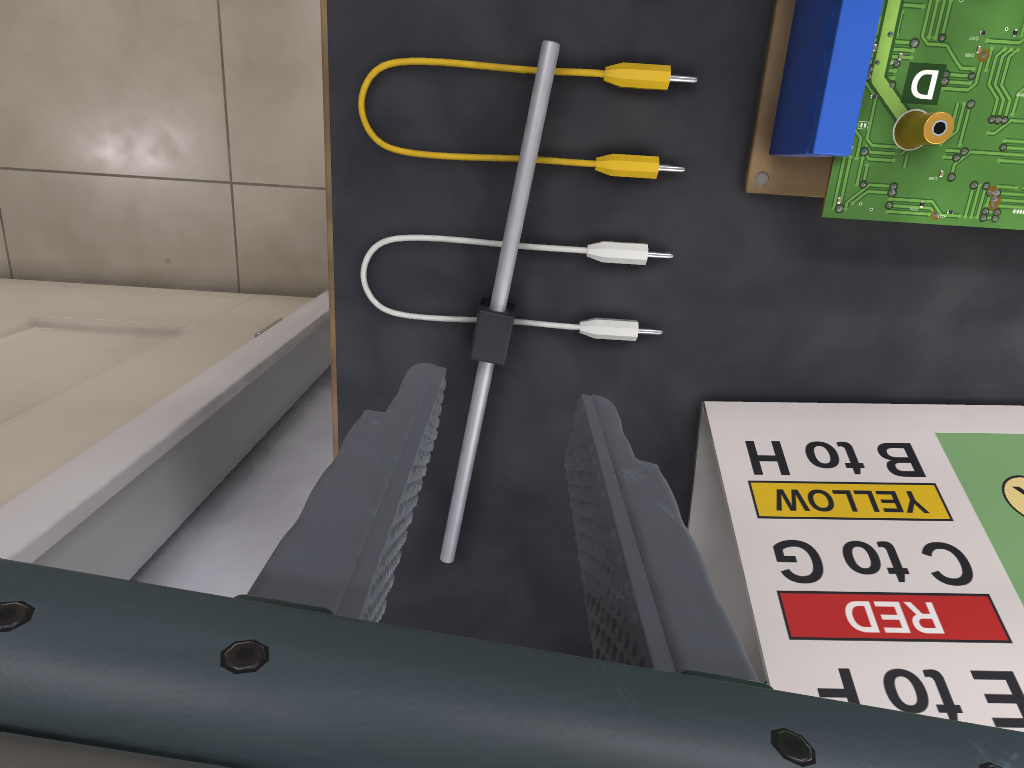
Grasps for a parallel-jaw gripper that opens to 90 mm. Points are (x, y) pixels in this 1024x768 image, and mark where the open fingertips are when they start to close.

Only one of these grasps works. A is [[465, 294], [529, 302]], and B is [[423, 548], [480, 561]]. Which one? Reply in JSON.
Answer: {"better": "A", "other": "off_balance"}

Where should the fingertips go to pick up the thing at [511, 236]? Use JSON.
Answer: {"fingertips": [[455, 320], [531, 332]]}

